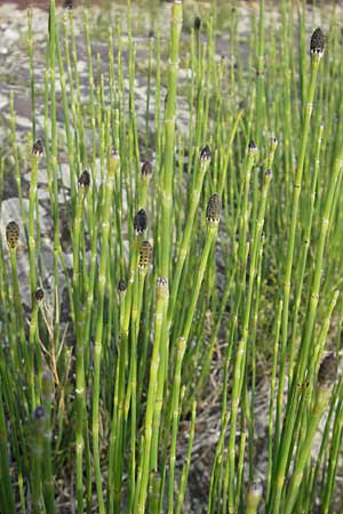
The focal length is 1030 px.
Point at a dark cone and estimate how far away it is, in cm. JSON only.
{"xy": [327, 370], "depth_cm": 35.7}
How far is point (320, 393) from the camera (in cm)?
35.8
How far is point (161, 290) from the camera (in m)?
0.367
